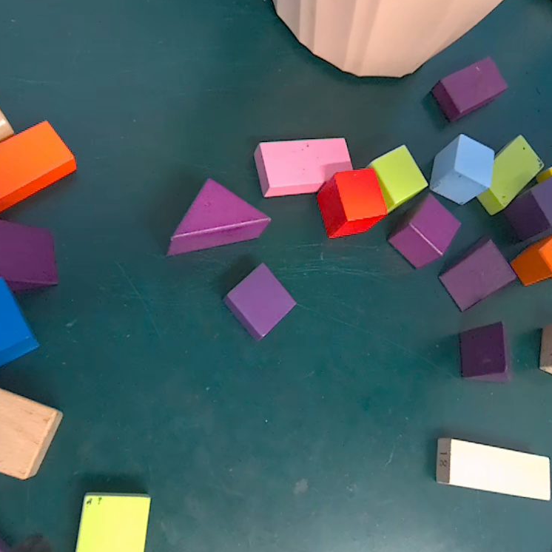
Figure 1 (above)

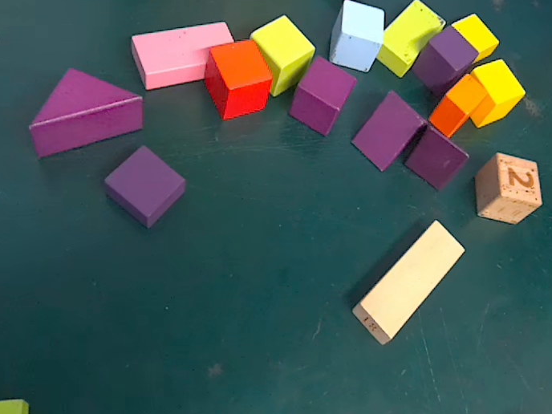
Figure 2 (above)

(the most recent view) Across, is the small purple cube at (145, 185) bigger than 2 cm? Yes
